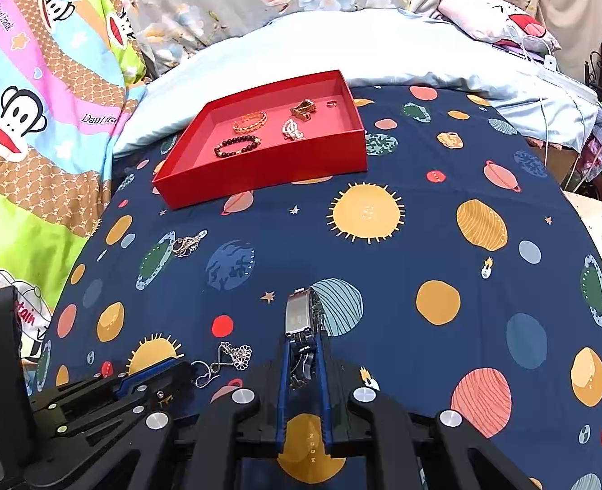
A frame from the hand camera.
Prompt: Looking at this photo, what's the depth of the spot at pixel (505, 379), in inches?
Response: 5.2 inches

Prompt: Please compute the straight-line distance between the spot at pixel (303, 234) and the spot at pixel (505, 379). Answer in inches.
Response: 7.9 inches

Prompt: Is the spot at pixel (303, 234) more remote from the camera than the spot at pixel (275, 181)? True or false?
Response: False

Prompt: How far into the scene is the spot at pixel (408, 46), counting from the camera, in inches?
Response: 20.6 inches

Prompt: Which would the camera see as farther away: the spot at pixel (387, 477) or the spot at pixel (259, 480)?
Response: The spot at pixel (259, 480)

